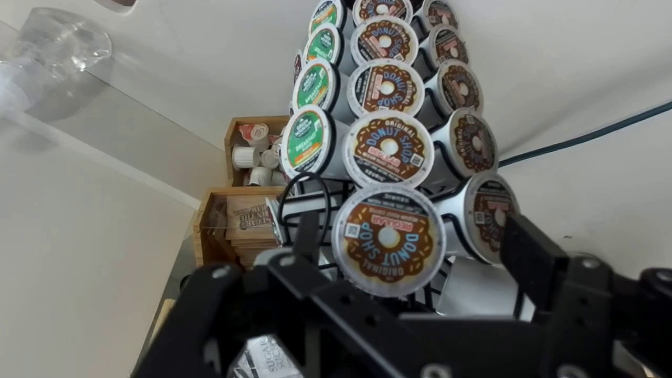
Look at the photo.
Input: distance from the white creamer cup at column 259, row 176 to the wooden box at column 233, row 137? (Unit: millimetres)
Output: 64
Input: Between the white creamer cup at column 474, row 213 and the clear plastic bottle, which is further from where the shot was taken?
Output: clear plastic bottle
